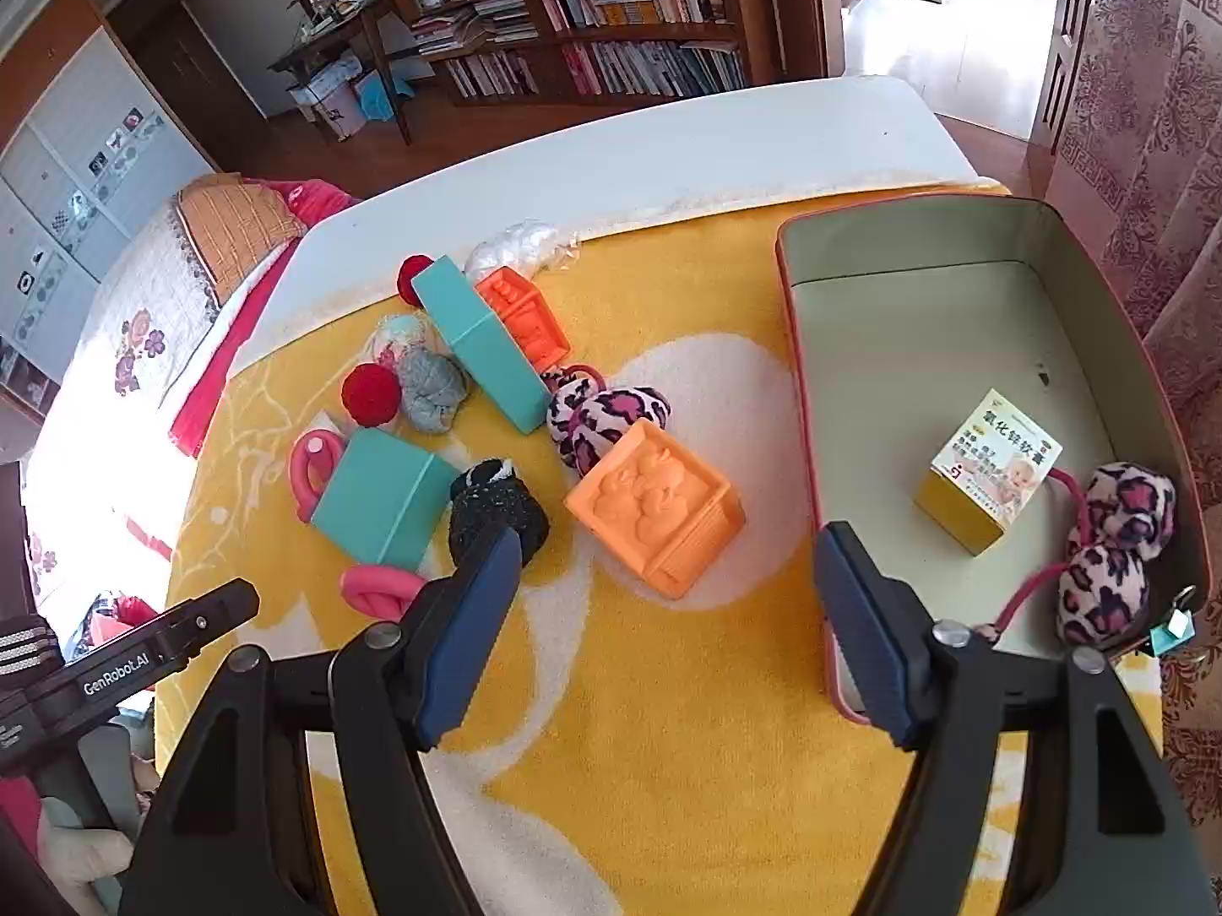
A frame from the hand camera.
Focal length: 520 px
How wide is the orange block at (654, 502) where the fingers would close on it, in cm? I'd put it at 6.8 centimeters.
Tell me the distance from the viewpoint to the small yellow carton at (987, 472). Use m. I'd estimate 0.181 meters.
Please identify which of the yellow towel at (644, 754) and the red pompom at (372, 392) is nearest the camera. Closer: the yellow towel
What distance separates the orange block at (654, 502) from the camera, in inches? That's 8.2 inches.
